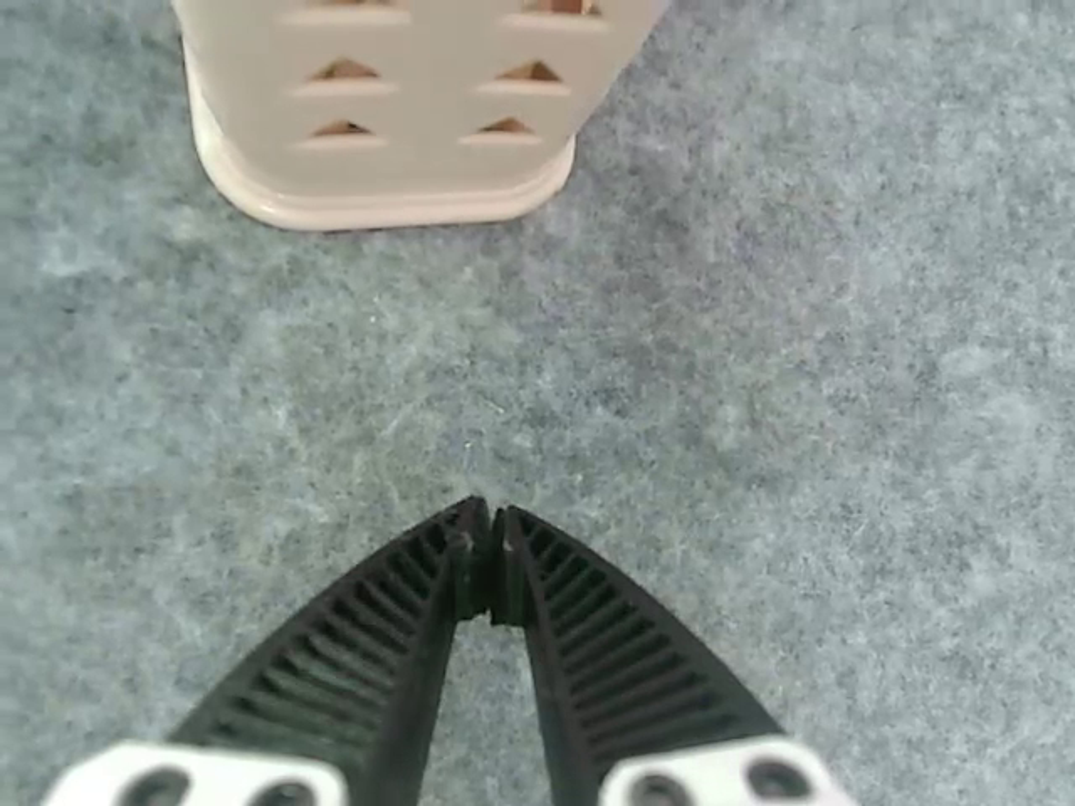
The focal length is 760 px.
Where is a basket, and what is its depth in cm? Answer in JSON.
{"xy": [387, 118], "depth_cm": 11.7}
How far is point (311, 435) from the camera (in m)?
0.136
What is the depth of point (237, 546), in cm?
13.0
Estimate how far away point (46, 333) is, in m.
0.127
